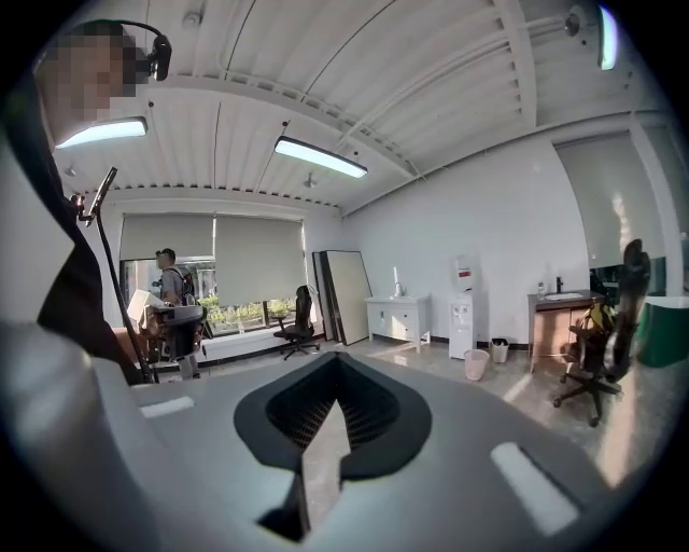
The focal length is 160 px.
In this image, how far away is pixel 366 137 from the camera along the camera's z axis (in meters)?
1.698

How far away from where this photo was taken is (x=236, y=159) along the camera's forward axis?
1.754 m

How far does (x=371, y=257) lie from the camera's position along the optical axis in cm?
348.2

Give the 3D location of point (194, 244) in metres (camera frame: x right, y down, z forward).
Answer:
(-2.593, -0.482, 2.279)

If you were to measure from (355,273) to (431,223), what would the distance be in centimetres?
177.8

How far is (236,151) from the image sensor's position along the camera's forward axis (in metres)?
1.621

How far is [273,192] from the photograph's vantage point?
284.1cm

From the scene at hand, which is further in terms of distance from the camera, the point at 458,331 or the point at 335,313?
the point at 335,313

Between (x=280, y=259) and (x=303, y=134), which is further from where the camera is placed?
(x=280, y=259)

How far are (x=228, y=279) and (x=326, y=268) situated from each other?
6.106ft

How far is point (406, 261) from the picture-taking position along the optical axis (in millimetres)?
2839

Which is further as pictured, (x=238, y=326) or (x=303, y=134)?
(x=238, y=326)

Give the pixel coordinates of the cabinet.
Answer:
(395, 318)

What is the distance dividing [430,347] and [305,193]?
11.856 ft

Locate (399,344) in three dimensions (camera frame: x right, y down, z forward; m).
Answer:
(1.024, 1.272, 2.607)

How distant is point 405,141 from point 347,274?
251.3cm

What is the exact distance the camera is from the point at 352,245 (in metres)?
3.948

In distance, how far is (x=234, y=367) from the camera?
2099 mm
